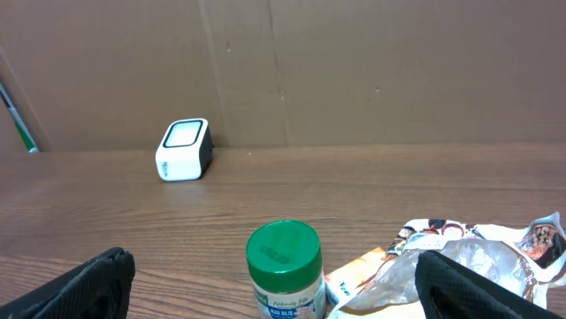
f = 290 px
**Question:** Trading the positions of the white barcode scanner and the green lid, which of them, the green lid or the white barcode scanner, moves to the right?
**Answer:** The white barcode scanner

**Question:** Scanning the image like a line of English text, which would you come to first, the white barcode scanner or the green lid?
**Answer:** The white barcode scanner

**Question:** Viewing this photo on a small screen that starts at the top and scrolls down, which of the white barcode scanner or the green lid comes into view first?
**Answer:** The white barcode scanner

